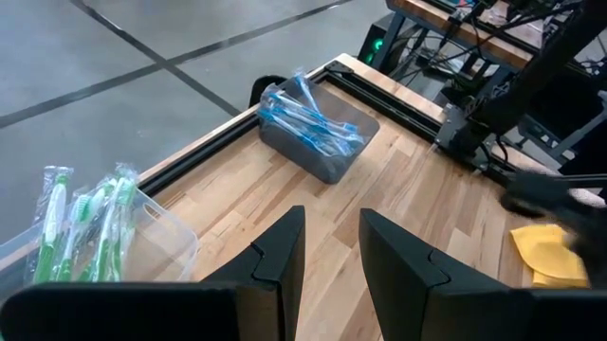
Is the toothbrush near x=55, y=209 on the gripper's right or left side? Confirmed: left.
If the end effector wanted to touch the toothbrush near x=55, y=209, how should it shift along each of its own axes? Move 26.1 cm left, 8.3 cm down and 17.6 cm forward.
